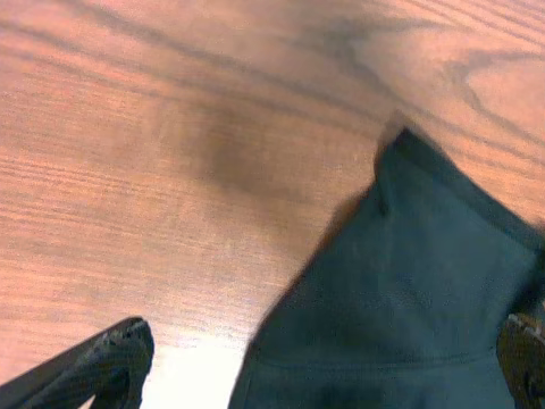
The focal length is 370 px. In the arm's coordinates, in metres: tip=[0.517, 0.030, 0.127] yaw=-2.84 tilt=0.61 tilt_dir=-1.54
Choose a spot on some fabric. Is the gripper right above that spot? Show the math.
Fabric: at (375, 340)
Spot straight below the gripper: (284, 286)
Offset right in the picture ≈ 0.058 m
Offset up in the picture ≈ -0.033 m
Picture right, in the arm's axes = (cos(yaw), sin(yaw)) = (cos(-2.84), sin(-2.84)) = (-0.955, -0.297)
Picture up, in the arm's axes = (-sin(yaw), cos(yaw)) = (0.297, -0.955)
Move = offset right × picture right + offset up × picture up = 0.058 × (-0.955, -0.297) + (-0.033) × (0.297, -0.955) = (-0.065, 0.014) m
New position = tip + move = (0.517, 0.030) + (-0.065, 0.014) = (0.452, 0.044) m
Length of the move = √((-0.065)² + 0.014²) = 0.066 m
Lined up (within 0.02 m)? 0.066 ≥ 0.02, so no
